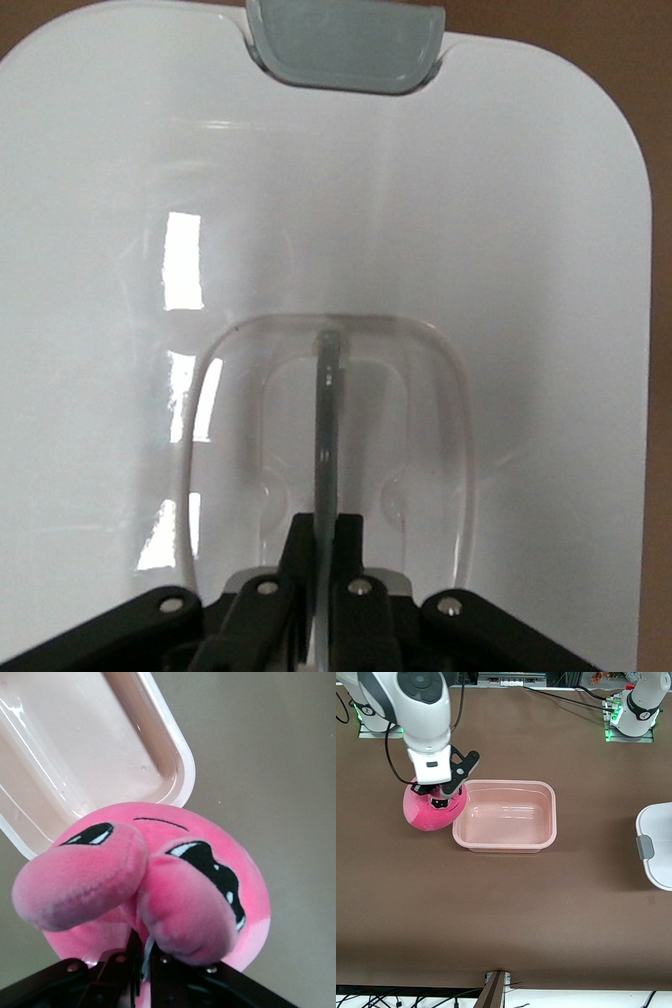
Please tell me the depth of the thin rib at 329,525 as seen from the camera. Give it in centimetres. No need to be exact. The camera is 15 cm from the thin rib at 329,525.
Tell me how far into the scene the surface at 114,268 sits, measured from the camera. Give it in centimetres. No need to be exact. Somewhere near 18 cm.
The thin rib at 329,525 to the surface at 447,491, how far in centimetres? No need to be exact. approx 6 cm
How far away from the viewer does the surface at 447,491 sit in centimetres? No need to be exact. It's 19 cm away.
How far does the surface at 582,599 lie from the point of view of this shot in centimetres? No need to be exact. Around 19 cm.
